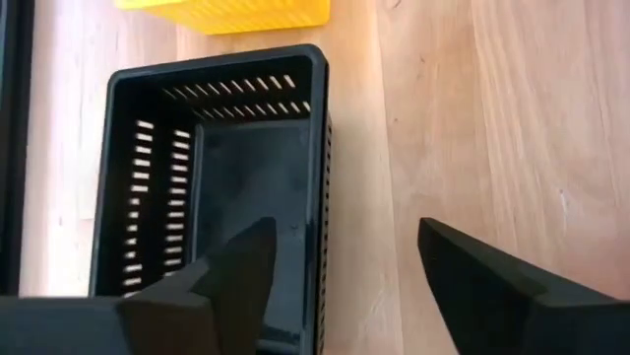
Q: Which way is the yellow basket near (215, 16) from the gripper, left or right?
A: Left.
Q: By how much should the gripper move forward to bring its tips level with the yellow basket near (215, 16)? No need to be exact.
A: 104 millimeters.
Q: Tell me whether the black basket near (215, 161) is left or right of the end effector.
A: Left.
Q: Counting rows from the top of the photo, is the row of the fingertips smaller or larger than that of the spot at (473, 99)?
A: Larger.
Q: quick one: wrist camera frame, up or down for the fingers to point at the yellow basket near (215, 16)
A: Up.
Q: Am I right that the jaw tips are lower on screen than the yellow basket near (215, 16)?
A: Yes.
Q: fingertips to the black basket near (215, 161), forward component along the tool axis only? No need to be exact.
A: 96 millimeters.
